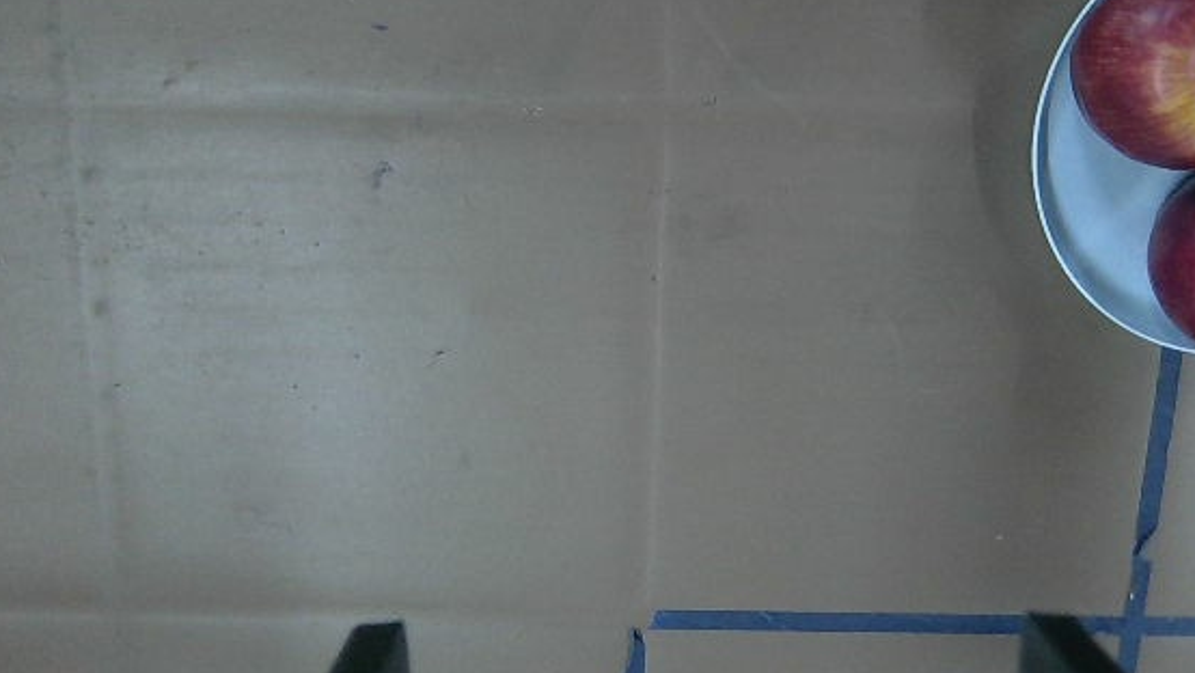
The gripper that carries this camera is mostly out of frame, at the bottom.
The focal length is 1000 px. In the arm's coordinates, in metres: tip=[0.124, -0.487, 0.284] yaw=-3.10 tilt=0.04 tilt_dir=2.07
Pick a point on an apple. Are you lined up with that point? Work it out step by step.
Apple: pixel (1193, 52)
Where the gripper would land: (655, 324)
Gap right in the picture ≈ 0.190 m
Gap up in the picture ≈ 0.107 m
Picture right, in the arm's axes = (cos(yaw), sin(yaw)) = (cos(-3.10), sin(-3.10)) = (-0.999, -0.042)
Picture up, in the arm's axes = (-sin(yaw), cos(yaw)) = (0.042, -0.999)
Move = gap right * picture right + gap up * picture up = 0.190 * (-0.999, -0.042) + 0.107 * (0.042, -0.999) = (-0.185, -0.115) m
Target = tip + move = (0.124, -0.487) + (-0.185, -0.115) = (-0.061, -0.602) m
Distance to move = sqrt((-0.185)^2 + (-0.115)^2) = 0.218 m
Lined up (within 0.02 m)? 0.218 >= 0.02, so no
